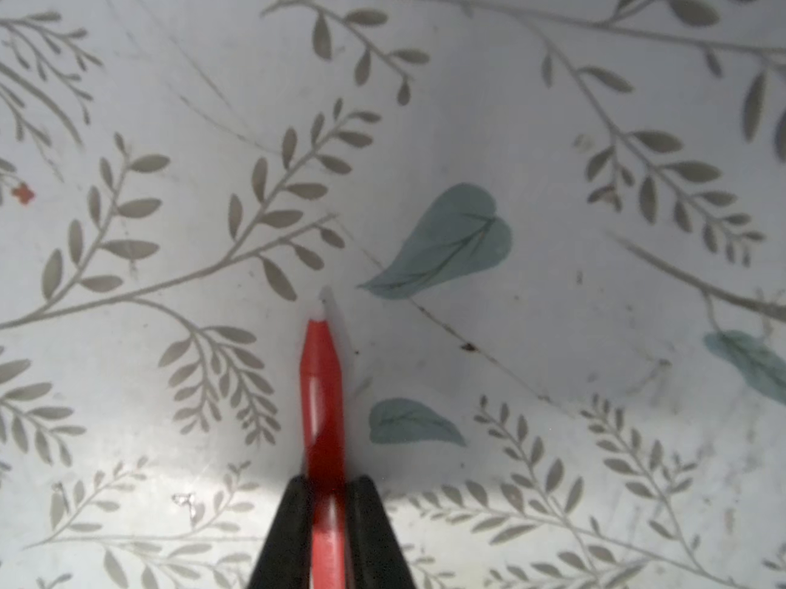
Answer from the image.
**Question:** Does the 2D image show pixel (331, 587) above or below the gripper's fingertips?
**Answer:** below

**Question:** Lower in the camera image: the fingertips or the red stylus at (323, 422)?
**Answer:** the fingertips

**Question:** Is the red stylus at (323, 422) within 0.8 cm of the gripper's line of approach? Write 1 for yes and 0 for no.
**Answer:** 0

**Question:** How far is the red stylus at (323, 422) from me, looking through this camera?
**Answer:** 9.1 cm

